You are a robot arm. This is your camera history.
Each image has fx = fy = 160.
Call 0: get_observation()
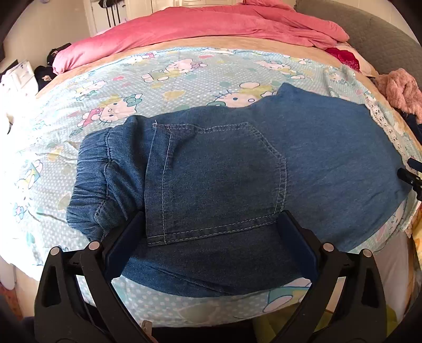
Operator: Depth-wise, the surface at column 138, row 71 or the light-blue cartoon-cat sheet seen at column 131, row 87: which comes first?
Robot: The light-blue cartoon-cat sheet seen at column 131, row 87.
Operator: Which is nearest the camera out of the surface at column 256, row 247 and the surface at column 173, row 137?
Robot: The surface at column 256, row 247.
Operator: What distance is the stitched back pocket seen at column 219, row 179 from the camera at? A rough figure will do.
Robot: About 5in.
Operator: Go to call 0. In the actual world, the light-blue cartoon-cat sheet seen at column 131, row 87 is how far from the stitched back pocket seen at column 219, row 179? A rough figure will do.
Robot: About 10in.
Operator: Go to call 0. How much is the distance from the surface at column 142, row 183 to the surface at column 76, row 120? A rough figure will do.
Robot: About 10in.
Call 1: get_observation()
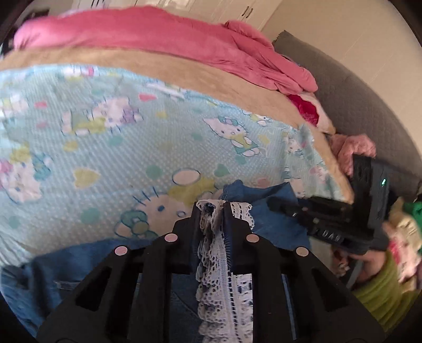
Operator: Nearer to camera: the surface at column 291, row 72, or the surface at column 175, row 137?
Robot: The surface at column 175, row 137.
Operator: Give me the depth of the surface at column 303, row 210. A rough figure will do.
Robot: About 6in.
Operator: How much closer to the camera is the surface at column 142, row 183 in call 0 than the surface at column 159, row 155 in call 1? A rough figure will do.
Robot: 4in.
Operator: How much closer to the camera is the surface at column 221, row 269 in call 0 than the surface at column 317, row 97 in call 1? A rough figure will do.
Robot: 39in.
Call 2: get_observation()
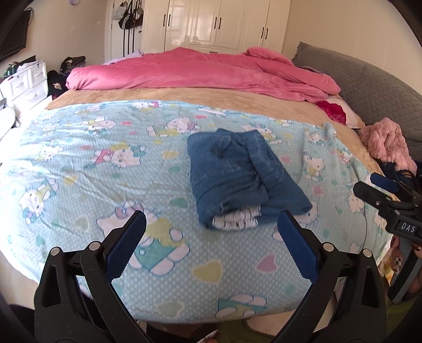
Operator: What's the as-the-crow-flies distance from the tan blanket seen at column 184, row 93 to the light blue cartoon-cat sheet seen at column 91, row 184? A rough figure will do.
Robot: About 21in.
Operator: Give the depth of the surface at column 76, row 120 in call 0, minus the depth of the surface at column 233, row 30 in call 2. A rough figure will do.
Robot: -66in.
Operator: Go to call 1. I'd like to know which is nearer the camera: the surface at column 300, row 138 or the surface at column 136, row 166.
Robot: The surface at column 136, row 166.
